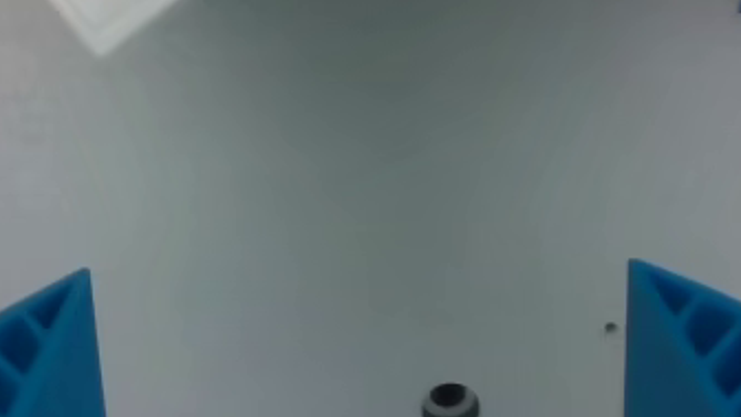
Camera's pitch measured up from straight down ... 22°
